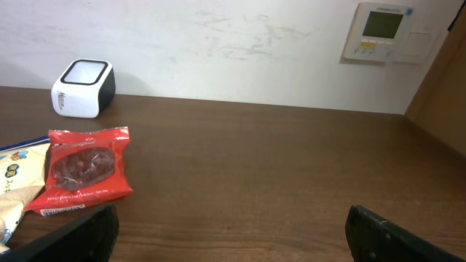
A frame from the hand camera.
What is the distance that the fingertips are from the packet at 86,182, in cm?

26.9

